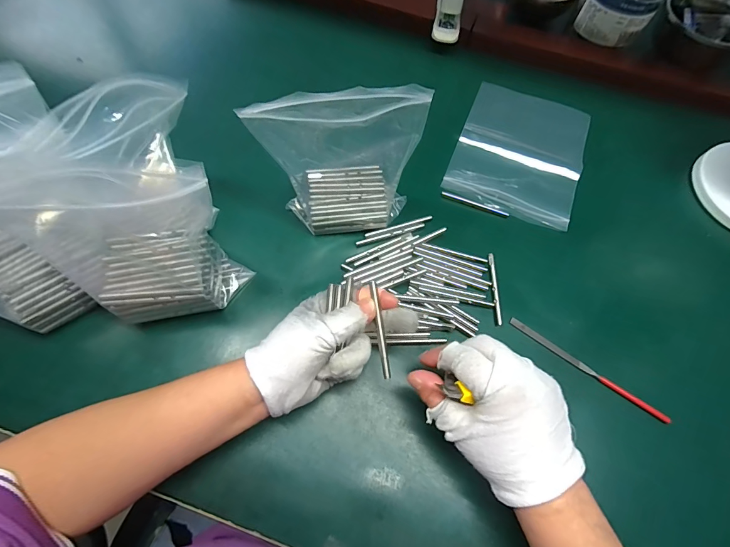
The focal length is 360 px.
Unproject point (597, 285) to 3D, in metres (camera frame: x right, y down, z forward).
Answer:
(0.253, 0.013, 0.395)

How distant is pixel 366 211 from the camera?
14.87 inches

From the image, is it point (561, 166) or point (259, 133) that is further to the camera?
point (561, 166)

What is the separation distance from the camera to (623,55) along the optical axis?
1.741 ft

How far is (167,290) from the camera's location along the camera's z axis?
303 millimetres

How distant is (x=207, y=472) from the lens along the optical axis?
11.70 inches

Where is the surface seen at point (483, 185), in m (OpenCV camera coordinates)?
(0.139, -0.102, 0.427)

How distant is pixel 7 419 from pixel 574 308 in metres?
0.54

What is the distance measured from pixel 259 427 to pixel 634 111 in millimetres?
593

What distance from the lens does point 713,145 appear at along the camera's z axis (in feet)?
1.50

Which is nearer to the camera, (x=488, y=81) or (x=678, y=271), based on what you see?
(x=678, y=271)

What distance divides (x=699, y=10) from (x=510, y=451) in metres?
0.66

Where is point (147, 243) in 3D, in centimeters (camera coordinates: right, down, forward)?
(-19.3, -2.6, 32.3)

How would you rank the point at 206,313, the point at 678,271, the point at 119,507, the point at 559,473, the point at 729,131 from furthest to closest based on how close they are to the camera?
the point at 729,131
the point at 678,271
the point at 206,313
the point at 119,507
the point at 559,473

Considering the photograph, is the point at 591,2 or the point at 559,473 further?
the point at 591,2

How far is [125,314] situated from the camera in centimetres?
31.8

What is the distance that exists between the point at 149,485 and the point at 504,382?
267 mm

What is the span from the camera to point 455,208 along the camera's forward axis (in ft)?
1.35

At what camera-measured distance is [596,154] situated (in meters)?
0.45

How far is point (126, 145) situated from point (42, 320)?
179mm

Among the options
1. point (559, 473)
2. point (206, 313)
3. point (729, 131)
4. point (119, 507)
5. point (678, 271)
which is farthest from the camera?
point (729, 131)

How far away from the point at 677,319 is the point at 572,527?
0.28 m

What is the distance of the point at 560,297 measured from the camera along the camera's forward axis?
1.264 ft
